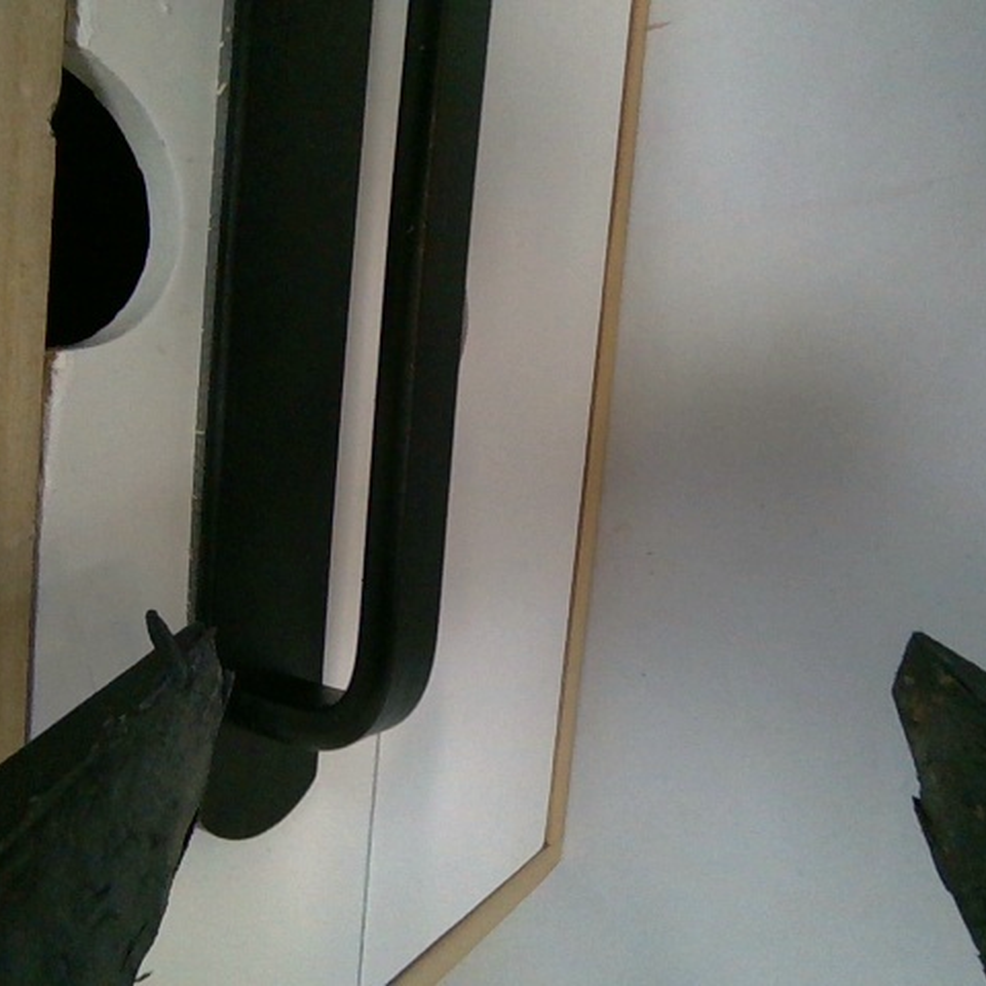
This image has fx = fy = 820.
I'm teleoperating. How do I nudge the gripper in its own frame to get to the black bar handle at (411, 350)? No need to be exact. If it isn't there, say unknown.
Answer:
left: 2 centimetres, up: 3 centimetres, forward: 4 centimetres
